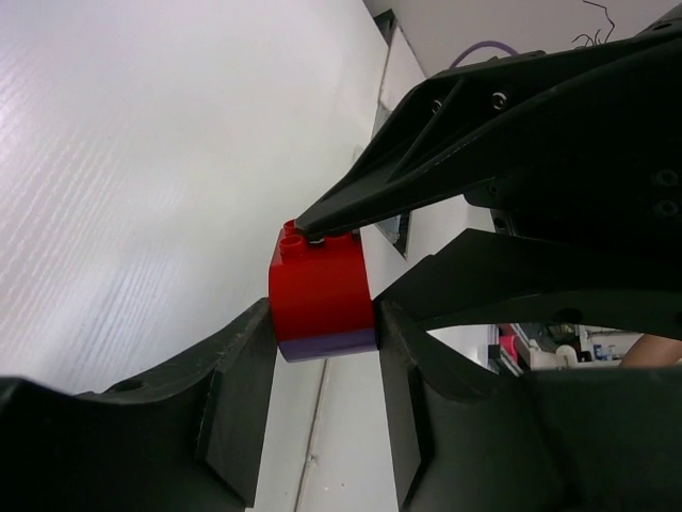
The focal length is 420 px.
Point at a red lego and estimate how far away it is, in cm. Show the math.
Location: (321, 303)
Edge pixels: (312, 243), (328, 355)
Size in the image = √((328 − 312)² + (355 − 243)²) = 113 px
Physical size ≈ 3.8 cm
Distance = focal length × physical size ÷ size in the image = 420 × 3.8 ÷ 113 = 14.1 cm
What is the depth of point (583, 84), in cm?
10.3
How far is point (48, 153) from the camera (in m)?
0.243
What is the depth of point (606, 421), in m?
0.032
